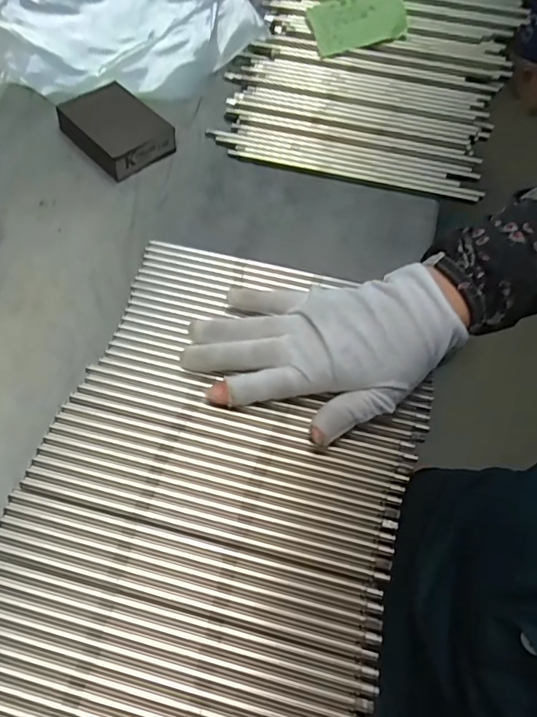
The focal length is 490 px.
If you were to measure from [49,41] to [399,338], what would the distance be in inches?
21.50

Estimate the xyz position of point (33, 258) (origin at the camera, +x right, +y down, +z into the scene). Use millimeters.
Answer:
(-193, -80, 384)

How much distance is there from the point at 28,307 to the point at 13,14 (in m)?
0.442

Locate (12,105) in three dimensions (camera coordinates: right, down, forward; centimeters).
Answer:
(-26.6, -25.9, 49.7)

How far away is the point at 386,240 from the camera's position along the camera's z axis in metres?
0.439

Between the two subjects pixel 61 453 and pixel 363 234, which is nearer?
pixel 61 453

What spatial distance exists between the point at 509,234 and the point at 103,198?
32.0 centimetres

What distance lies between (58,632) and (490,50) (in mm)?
668

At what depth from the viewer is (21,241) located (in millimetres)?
394

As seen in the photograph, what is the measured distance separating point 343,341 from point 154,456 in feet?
0.458

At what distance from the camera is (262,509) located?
336 millimetres

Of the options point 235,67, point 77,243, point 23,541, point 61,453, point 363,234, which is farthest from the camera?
point 235,67

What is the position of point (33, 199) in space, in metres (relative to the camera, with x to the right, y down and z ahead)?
(-0.211, -0.140, 0.424)

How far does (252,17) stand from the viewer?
620 mm

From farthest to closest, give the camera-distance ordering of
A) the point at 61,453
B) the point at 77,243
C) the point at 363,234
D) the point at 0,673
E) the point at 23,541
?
the point at 363,234 → the point at 77,243 → the point at 61,453 → the point at 23,541 → the point at 0,673

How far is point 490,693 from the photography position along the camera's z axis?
23.2cm

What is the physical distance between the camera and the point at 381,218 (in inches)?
18.00

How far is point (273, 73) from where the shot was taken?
1.761 feet

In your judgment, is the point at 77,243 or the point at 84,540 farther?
the point at 77,243

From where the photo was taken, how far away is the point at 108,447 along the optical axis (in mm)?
298

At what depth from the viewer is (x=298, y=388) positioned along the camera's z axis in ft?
1.047

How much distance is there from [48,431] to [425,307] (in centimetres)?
25.0

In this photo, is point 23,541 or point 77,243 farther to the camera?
point 77,243
